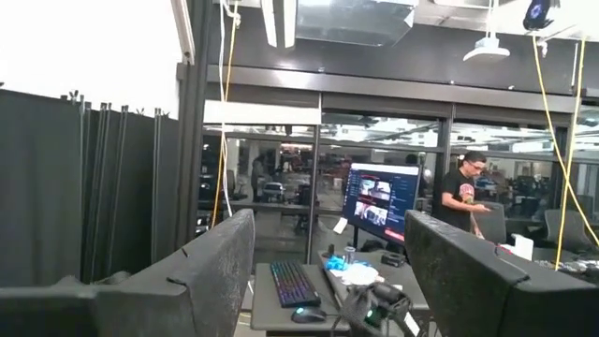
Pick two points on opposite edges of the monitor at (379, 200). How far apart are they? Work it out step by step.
Physical size ≈ 30.1 cm
Opposite edges: (374, 234), (386, 165)
Apparent size = √((386 - 374)² + (234 - 165)²) = 70 px
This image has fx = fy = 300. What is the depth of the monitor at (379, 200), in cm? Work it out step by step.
Depth = focal length × physical size / apparent size = 300 × 30.1 / 70 = 129.0 cm
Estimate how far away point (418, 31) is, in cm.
336.9
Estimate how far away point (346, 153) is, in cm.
358.7
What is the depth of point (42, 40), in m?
2.148
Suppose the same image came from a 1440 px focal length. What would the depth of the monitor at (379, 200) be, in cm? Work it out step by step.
Depth = focal length × physical size / apparent size = 1440 × 30.1 / 70 = 619.2 cm
